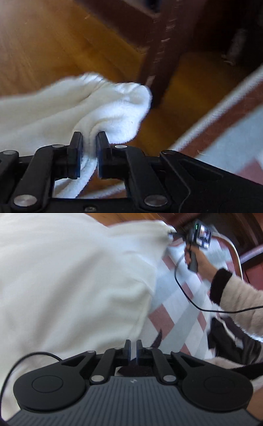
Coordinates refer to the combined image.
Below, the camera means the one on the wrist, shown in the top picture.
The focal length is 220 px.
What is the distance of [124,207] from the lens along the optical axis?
5.9 centimetres

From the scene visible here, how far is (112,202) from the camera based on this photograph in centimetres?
6.1

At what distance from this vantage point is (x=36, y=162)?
0.077m

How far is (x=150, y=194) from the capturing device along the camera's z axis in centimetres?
6.4

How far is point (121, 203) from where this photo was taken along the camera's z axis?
0.061m

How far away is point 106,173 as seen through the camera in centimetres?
9.3

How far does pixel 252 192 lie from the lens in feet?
0.209

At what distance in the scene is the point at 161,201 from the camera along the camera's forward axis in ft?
0.197

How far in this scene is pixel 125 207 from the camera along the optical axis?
59 millimetres
